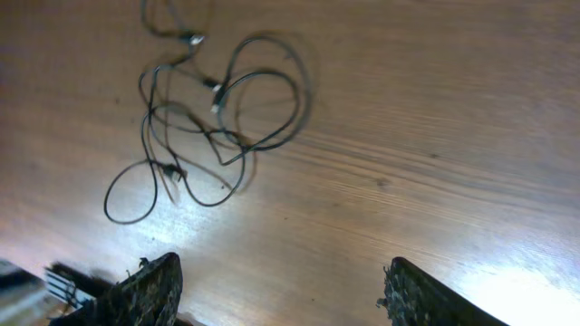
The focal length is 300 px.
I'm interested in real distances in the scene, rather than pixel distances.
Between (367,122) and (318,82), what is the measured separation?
2.66 inches

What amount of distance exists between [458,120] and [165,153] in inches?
14.52

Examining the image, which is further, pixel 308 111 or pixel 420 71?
pixel 308 111

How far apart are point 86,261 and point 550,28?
74.3 centimetres

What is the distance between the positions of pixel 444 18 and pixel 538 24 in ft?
0.230

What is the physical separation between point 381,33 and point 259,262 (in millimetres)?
311

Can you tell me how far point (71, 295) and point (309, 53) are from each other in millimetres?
630

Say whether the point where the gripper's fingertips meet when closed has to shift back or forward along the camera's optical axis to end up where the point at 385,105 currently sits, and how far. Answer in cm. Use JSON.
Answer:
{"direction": "forward", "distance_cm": 20.0}

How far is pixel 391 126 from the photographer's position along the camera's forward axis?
297 millimetres

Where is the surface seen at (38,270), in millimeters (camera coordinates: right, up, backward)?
(-546, -237, -639)

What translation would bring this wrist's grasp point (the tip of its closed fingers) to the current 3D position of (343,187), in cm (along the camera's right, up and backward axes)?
(6.2, 0.6, -23.5)

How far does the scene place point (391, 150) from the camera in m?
0.302

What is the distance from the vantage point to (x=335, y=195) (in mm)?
335

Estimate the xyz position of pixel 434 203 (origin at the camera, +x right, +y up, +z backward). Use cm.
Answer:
(14.9, -4.2, -29.6)

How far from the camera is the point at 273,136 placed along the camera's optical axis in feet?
1.151

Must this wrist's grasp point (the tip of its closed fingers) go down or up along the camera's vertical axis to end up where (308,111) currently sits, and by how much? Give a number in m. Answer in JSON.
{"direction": "up", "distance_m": 0.091}

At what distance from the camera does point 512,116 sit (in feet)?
0.840

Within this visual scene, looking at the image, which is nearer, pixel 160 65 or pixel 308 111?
pixel 308 111

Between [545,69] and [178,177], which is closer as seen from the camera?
[545,69]

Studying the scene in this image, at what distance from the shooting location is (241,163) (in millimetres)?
376

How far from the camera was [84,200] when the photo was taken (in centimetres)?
52.3

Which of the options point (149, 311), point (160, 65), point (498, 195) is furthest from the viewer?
point (160, 65)

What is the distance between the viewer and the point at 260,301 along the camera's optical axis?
41.1 cm

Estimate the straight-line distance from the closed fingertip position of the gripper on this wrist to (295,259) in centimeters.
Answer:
29.3

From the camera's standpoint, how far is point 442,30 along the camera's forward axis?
0.264 m

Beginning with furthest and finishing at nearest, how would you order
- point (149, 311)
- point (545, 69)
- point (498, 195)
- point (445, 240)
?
point (445, 240)
point (498, 195)
point (545, 69)
point (149, 311)

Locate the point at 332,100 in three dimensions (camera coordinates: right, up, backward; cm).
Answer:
(4.8, 6.7, -31.5)
